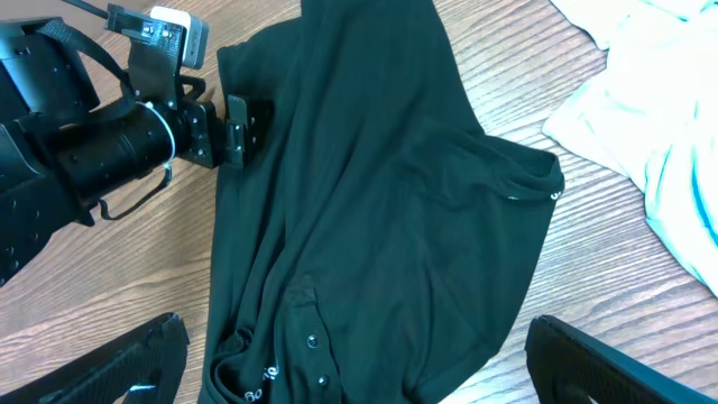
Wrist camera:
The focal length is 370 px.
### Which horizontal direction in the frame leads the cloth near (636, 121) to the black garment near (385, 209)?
left

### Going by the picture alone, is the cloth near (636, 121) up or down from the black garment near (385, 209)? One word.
up

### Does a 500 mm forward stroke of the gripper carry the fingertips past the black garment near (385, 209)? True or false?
true

